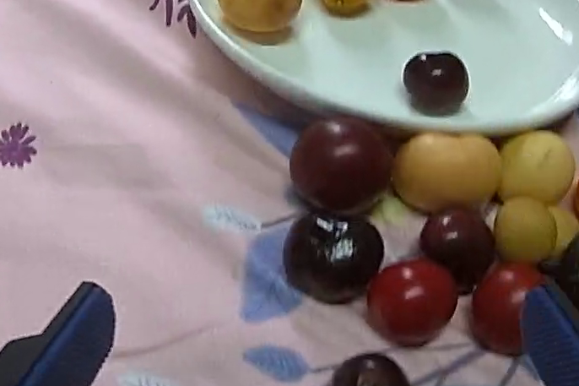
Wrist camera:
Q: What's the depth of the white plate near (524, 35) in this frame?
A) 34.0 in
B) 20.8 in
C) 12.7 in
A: C
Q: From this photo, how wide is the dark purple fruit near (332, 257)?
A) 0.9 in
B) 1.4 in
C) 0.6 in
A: B
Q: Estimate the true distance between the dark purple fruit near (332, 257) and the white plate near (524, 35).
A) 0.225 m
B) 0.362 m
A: A
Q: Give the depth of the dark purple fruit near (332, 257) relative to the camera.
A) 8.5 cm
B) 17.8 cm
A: B
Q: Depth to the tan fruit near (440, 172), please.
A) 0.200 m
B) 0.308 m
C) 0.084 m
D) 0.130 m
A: A
